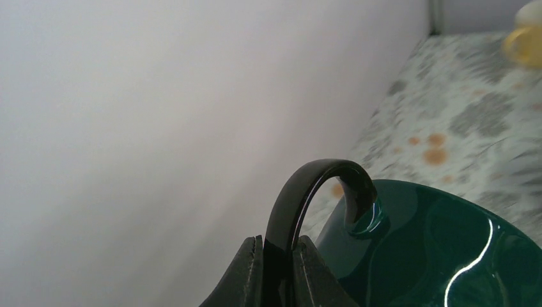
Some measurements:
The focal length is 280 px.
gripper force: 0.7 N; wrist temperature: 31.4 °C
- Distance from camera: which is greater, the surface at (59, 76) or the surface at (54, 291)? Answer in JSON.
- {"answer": "surface at (54, 291)"}
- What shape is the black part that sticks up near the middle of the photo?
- A curved hook or arch
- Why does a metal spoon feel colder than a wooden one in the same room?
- Metal conducts heat away from your hand faster than wood does.
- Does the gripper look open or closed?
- Mostly closed
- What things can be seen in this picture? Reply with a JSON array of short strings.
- ["dark green rounded object", "black curved handle", "gripper fingers", "yellow and white object", "patterned surface", "plain grey surface"]
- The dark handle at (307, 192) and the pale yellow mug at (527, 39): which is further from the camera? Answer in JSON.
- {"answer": "pale yellow mug"}
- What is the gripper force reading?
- 0.7 N
